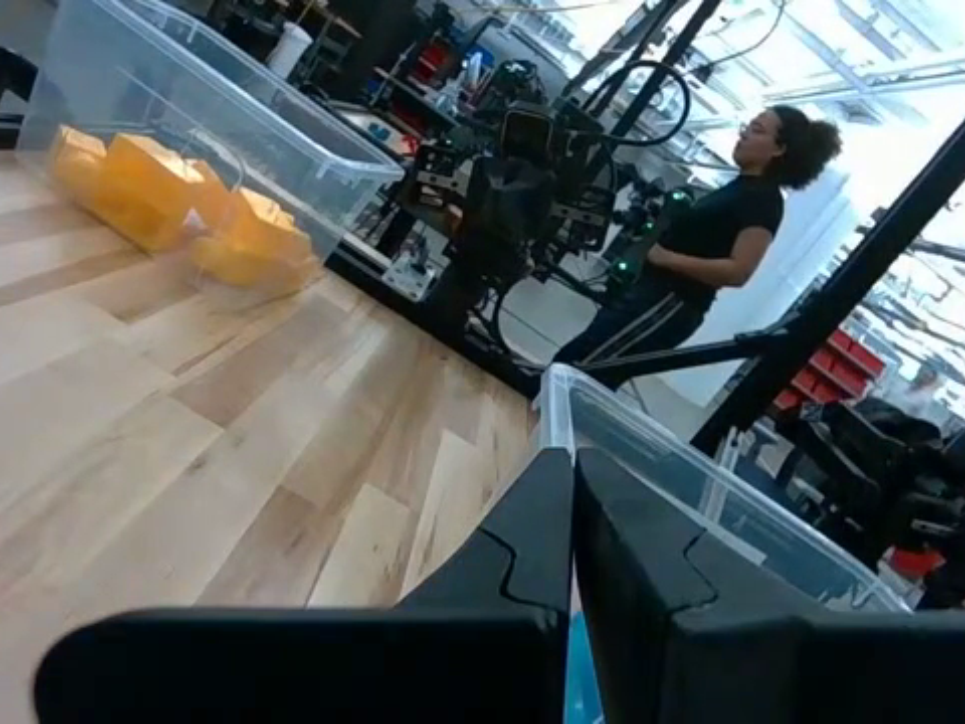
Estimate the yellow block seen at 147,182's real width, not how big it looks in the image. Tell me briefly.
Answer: Width-wise, the yellow block seen at 147,182 comes in at 7.0 cm.
